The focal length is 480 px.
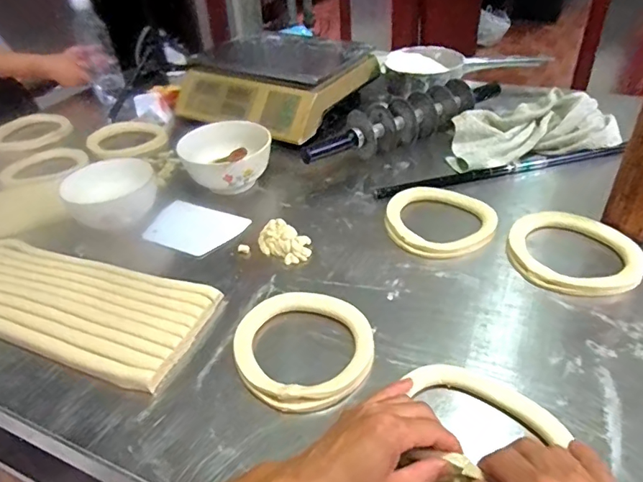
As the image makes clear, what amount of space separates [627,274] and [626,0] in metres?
2.31

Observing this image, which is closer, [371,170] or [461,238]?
[461,238]

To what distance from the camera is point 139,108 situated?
1.05m

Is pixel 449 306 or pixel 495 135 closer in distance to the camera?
pixel 449 306

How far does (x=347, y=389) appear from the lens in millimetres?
482

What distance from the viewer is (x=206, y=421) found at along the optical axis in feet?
1.55

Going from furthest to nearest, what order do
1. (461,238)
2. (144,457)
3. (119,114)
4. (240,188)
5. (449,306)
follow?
(119,114) > (240,188) > (461,238) > (449,306) > (144,457)

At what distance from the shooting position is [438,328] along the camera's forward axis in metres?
0.55

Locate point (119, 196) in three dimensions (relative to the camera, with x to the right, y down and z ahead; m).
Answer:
(-0.302, -0.066, 0.725)

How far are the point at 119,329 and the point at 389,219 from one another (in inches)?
15.02

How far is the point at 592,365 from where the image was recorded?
50.0cm

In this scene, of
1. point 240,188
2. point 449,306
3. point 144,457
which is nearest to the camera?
point 144,457

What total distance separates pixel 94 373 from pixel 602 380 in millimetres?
524

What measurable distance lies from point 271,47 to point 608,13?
2042 millimetres

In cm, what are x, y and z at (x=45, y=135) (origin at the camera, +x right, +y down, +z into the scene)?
(-59.6, -22.8, 104.5)

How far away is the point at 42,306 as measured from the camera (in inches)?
23.39

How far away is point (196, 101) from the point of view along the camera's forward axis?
41.83 inches

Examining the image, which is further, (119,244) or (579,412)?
(119,244)

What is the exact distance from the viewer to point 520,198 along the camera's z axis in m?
0.79

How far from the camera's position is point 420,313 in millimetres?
572

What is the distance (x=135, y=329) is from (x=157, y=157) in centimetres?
48.2

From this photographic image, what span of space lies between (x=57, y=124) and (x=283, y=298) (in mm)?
806

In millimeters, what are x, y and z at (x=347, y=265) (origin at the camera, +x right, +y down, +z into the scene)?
(34, 33, 649)
